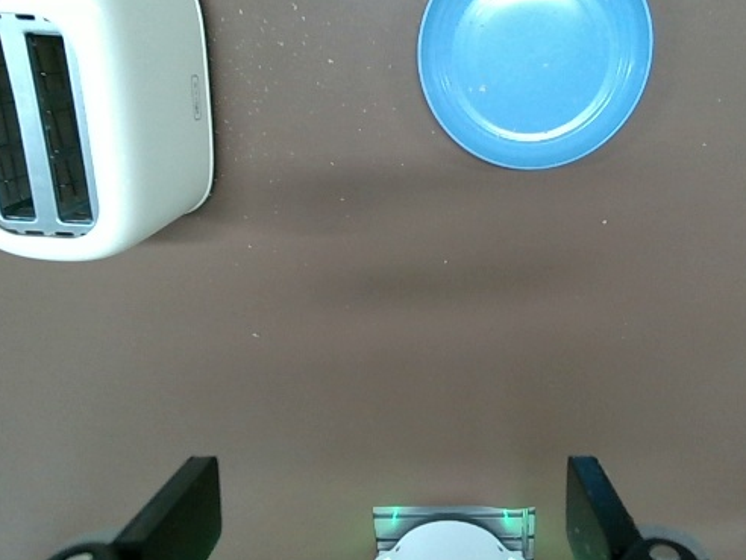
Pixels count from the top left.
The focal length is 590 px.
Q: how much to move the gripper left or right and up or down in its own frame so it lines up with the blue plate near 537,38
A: 101 mm to the right, 212 mm up
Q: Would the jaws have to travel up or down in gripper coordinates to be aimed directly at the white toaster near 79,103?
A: up
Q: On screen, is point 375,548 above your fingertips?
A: no
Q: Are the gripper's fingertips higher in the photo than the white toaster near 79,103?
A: no
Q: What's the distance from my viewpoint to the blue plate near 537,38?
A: 510 mm
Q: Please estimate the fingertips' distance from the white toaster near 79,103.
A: 353 mm
